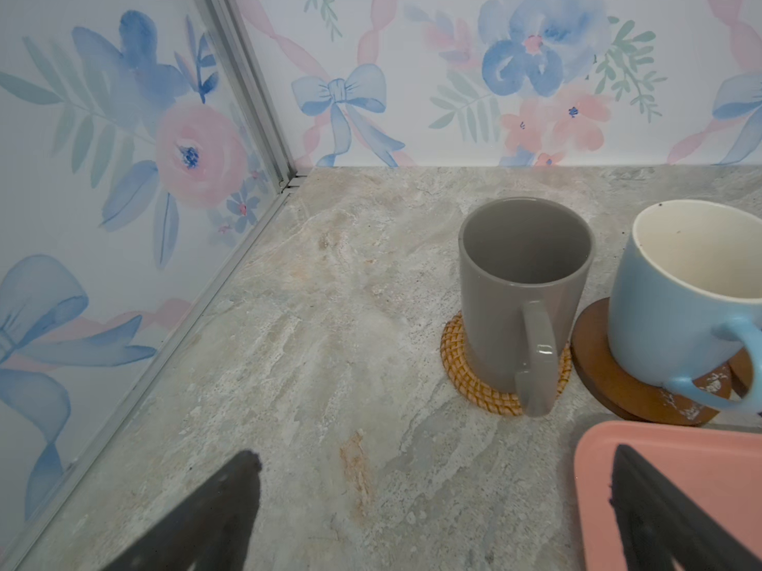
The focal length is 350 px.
gripper proximity winner the light-blue mug at (711, 270) vs the grey mug at (525, 240):
the grey mug
